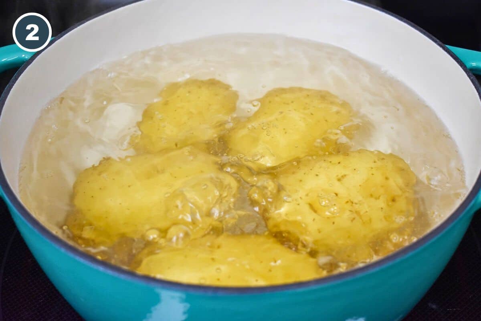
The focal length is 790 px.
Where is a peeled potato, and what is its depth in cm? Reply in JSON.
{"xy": [231, 263], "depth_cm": 42.3}
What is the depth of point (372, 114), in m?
0.553
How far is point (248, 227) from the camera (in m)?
0.465
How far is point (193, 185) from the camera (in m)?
0.476
